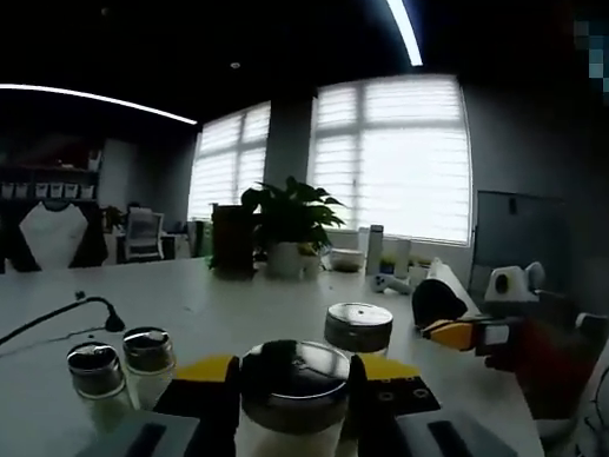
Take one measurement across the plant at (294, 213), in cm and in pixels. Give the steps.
True size ≈ 29.5 cm
Endpoints: (254, 215), (334, 213)
Size in the image = √((334 - 254)² + (215 - 213)²) = 80 px
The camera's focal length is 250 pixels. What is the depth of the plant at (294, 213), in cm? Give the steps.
Distance from the camera = focal length · true size / size in the image = 250 · 29.5 / 80 = 92.2 cm
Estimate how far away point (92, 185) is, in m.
3.436
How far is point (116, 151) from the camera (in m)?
3.828
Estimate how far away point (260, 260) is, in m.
1.147
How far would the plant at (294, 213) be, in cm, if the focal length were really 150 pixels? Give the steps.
Distance from the camera = focal length · true size / size in the image = 150 · 29.5 / 80 = 55.3 cm
